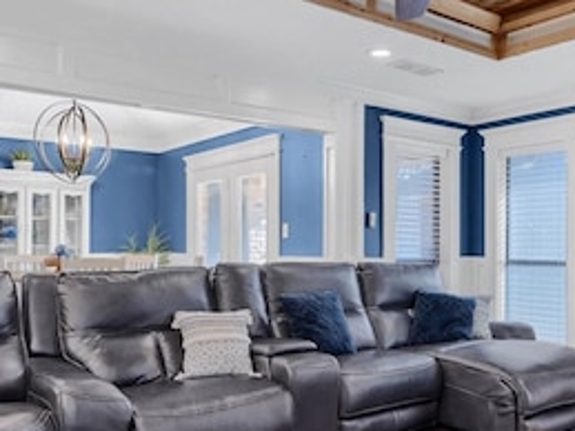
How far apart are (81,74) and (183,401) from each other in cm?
226

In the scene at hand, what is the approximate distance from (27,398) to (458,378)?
7.67 feet

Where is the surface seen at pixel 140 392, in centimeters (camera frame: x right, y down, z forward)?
(-67, 83, 305)

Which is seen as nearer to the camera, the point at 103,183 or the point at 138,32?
the point at 138,32

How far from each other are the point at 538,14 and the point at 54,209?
5969 mm

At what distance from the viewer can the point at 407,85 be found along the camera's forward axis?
5275mm

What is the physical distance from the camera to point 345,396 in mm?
3503

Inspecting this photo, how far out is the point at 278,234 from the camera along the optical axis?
680 cm

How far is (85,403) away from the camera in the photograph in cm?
271

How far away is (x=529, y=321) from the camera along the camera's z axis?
18.6ft

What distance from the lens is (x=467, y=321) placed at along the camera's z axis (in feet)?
14.7

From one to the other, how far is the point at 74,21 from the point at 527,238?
159 inches

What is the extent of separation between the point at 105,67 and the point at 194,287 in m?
1.54

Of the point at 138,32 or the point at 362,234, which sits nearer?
the point at 138,32

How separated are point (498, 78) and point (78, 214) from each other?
5.47 meters

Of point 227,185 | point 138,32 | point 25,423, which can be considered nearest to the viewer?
point 25,423

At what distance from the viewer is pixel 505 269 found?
5909 millimetres

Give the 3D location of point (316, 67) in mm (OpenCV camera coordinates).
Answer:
(226, -1062, 4830)

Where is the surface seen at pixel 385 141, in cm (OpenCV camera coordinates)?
(87, -63, 567)

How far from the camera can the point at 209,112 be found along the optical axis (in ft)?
15.6

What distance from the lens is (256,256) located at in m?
7.33

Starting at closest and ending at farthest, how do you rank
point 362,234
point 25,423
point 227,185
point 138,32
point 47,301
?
point 25,423 < point 47,301 < point 138,32 < point 362,234 < point 227,185
